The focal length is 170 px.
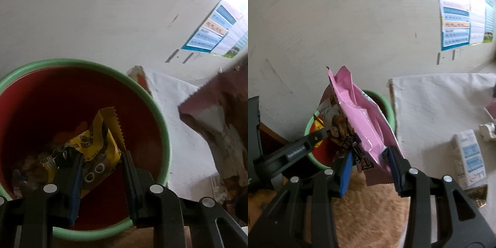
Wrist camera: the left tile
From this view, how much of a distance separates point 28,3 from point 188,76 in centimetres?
108.9

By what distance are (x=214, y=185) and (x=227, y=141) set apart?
0.260m

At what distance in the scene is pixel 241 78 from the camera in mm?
95

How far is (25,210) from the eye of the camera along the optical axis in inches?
2.53

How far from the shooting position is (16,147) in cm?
25.9

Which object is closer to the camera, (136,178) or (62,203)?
(62,203)

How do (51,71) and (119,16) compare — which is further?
(119,16)

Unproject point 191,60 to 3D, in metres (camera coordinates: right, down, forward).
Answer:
(0.395, -0.349, 0.891)

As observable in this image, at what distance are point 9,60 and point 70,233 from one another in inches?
13.59

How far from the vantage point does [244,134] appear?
9.4 centimetres

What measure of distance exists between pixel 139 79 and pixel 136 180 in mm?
272

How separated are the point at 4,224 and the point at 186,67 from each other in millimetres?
1058

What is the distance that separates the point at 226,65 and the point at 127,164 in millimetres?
1921

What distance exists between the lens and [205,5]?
46.6 cm

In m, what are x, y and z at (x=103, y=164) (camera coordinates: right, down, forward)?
(-0.013, 0.026, 0.109)

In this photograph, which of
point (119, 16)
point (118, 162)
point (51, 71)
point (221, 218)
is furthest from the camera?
point (119, 16)

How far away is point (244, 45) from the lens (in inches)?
49.73

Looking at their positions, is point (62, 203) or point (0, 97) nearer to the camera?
point (62, 203)

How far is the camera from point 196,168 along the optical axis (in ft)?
0.947

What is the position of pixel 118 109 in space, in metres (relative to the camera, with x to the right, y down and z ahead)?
(-0.008, -0.024, 0.283)

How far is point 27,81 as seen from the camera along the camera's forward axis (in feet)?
0.656

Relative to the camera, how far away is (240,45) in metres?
1.183

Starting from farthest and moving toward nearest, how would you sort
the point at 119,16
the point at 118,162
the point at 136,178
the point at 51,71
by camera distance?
the point at 119,16
the point at 51,71
the point at 118,162
the point at 136,178
